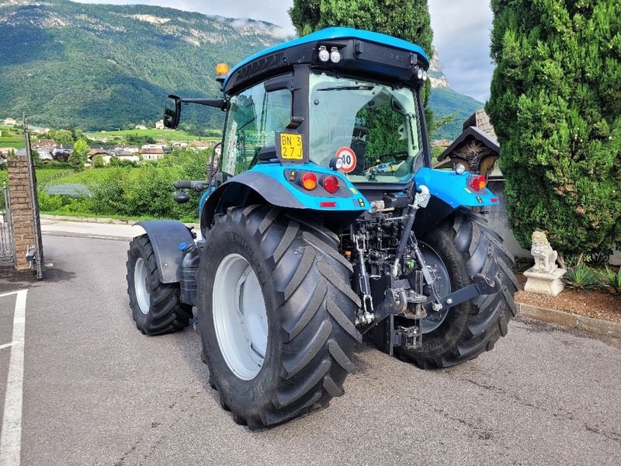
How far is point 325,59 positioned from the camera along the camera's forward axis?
2.89 metres

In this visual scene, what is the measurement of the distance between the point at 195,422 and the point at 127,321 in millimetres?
2811

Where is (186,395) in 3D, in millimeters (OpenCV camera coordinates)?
(-926, 1217, 3322)

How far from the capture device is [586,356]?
4.05m

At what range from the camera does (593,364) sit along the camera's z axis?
3869mm

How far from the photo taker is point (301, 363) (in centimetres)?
242

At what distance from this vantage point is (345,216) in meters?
2.80

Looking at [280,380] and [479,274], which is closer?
[280,380]

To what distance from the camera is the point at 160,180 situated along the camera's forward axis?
21.0 metres

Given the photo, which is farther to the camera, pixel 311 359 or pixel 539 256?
pixel 539 256

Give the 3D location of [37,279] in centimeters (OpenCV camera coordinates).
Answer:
(-505, 85, 821)

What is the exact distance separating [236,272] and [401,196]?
1.35 m

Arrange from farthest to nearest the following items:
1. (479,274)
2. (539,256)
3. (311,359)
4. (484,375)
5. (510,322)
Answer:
(539,256) → (510,322) → (484,375) → (479,274) → (311,359)

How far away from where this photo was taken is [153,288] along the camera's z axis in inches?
175

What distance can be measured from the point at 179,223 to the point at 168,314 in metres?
1.02

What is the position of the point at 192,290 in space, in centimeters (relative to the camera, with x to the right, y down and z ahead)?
(-109, 53, 413)

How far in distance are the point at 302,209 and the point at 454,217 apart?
1.45 m

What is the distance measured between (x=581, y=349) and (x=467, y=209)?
6.49 ft

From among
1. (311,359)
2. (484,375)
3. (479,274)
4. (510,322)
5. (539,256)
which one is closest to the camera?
(311,359)

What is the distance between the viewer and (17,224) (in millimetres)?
8812

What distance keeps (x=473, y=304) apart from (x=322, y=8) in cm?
731

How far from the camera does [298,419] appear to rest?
9.50 ft
